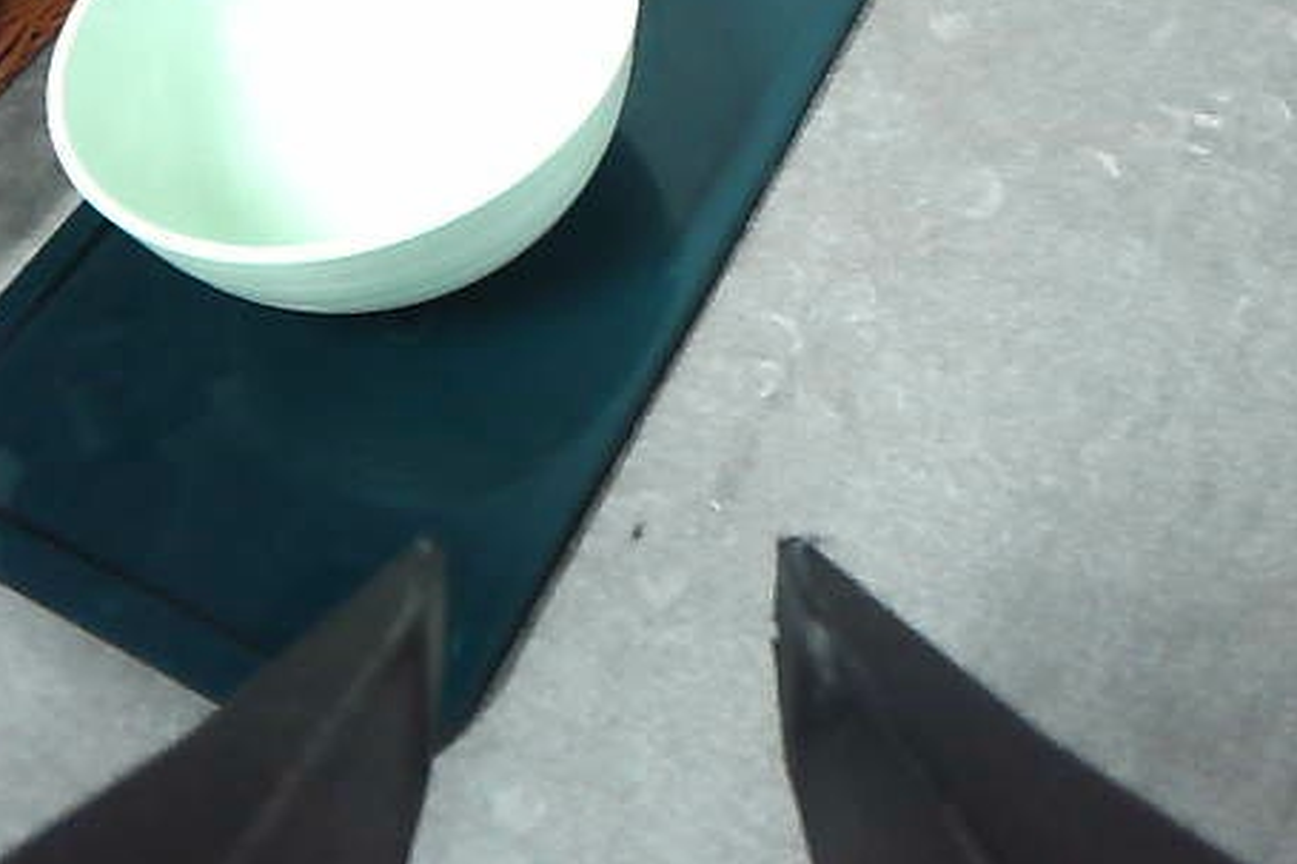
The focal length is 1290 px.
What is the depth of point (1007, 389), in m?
0.283
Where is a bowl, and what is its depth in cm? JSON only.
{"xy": [340, 78], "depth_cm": 33.9}
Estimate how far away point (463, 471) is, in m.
0.286
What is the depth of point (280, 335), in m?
0.314
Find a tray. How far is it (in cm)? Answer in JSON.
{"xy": [183, 463], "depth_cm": 29.7}
